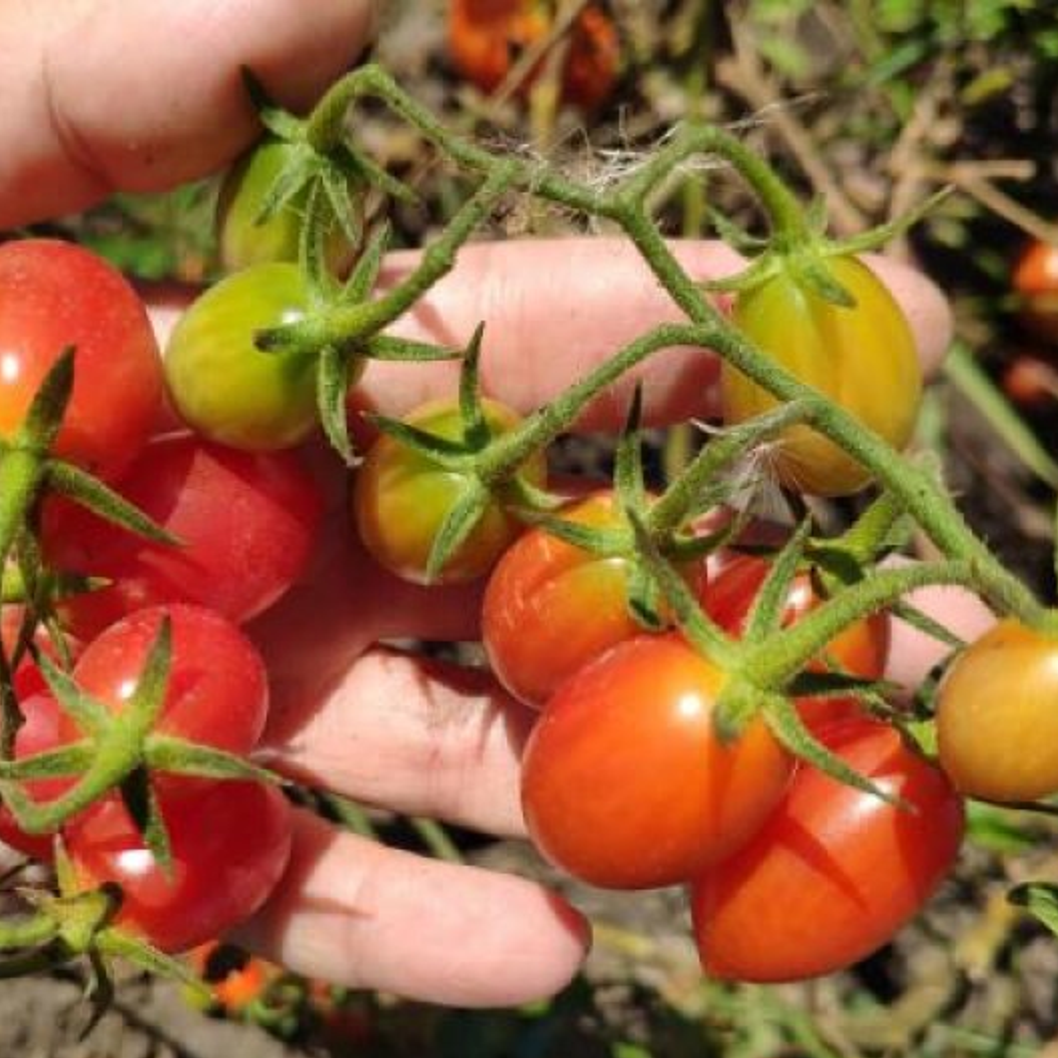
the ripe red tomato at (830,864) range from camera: 10.4 inches
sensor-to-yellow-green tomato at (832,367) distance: 10.8 inches
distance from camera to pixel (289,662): 12.8 inches
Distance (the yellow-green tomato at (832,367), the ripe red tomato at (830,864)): 2.1 inches
